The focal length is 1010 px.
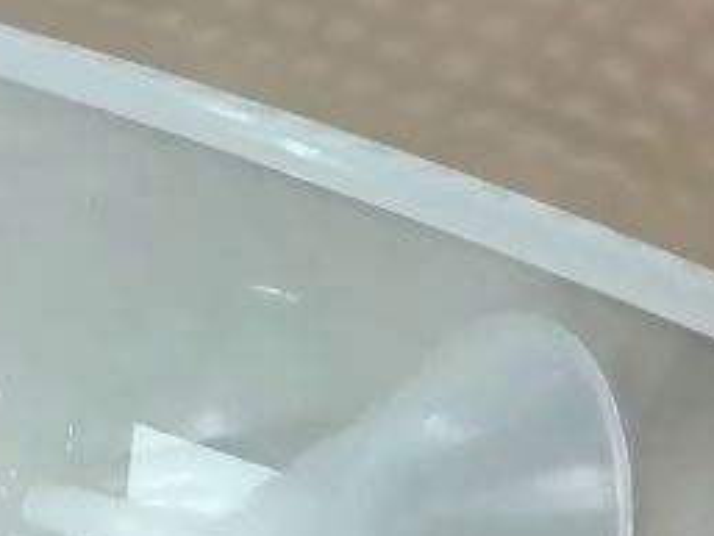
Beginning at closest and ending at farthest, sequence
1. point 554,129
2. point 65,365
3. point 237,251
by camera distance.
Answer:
1. point 554,129
2. point 237,251
3. point 65,365

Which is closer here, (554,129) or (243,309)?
(554,129)

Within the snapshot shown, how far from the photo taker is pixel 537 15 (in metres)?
0.187

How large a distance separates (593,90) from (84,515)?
0.160 metres

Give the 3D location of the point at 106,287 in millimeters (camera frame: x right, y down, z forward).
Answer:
(-58, 4, 229)

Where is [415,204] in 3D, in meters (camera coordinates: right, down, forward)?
(0.007, -0.008, 0.127)

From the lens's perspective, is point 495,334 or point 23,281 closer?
point 495,334

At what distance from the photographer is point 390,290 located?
0.678 ft

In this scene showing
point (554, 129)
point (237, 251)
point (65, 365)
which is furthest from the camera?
point (65, 365)

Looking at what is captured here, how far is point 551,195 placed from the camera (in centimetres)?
19.2

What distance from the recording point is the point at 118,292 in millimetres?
229

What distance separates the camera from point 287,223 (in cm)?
21.2

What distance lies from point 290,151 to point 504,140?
74 millimetres

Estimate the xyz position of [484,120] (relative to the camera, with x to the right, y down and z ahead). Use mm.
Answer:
(25, -29, 194)

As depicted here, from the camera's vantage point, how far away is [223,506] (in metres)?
0.230

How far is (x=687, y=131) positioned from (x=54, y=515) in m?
0.179

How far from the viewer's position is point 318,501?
0.220 meters

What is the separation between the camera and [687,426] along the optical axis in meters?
0.190

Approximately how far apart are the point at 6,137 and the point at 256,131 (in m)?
0.124

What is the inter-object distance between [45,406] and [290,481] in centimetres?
6.7

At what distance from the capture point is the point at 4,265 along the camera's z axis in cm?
23.8

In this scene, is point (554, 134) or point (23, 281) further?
point (23, 281)

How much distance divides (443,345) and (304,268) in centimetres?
3.4
